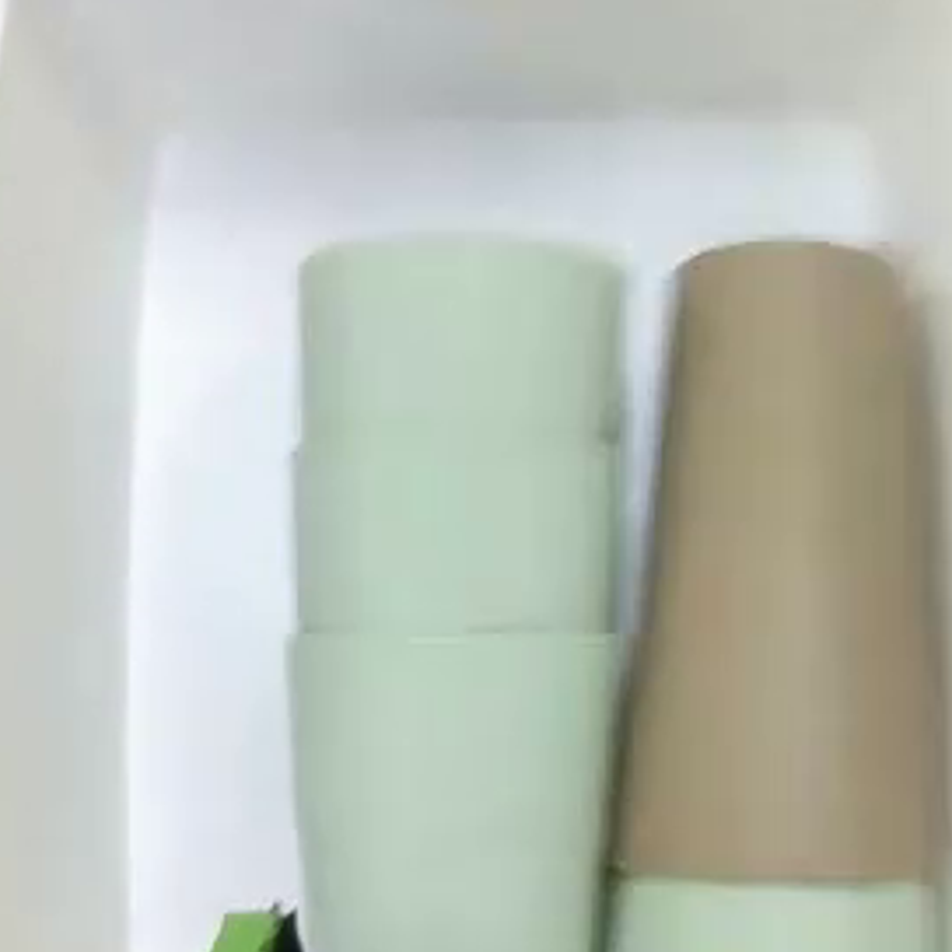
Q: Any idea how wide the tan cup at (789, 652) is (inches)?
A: 2.7
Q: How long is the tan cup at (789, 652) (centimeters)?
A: 14.9
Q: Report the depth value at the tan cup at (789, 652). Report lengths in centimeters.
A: 27.8
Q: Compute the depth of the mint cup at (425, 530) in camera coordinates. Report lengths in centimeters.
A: 27.0
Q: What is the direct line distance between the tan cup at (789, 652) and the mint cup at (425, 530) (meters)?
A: 0.085
